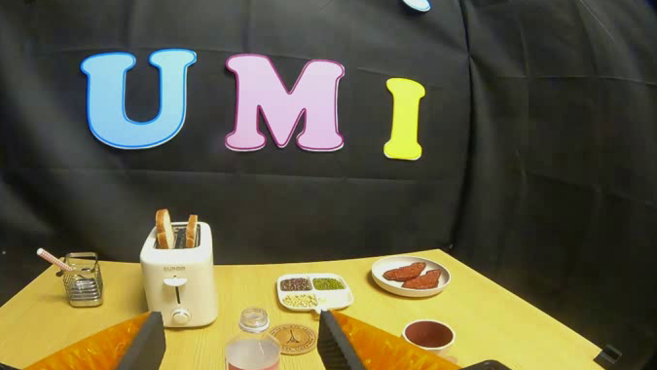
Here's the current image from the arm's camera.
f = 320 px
The distance separating pixel (x=200, y=71) and the round brown coaster at (x=292, y=338) is roughly 73.5 cm.
The straight-line distance between the small cup at (x=428, y=334) and the white toaster at (x=177, y=278) is 39.5 cm.
In camera coordinates, the small cup at (x=428, y=334) has a depth of 41.2 cm.
The plate at (x=410, y=277) and pixel (x=428, y=243) are 50.2 cm apart.
The distance between the camera and the plate at (x=410, y=277) comes out to 71.9 cm.
The picture puts pixel (x=456, y=313) at a depth of 58.5 cm.
Straight-line distance, pixel (x=206, y=360) to pixel (x=343, y=83): 87.2 cm.
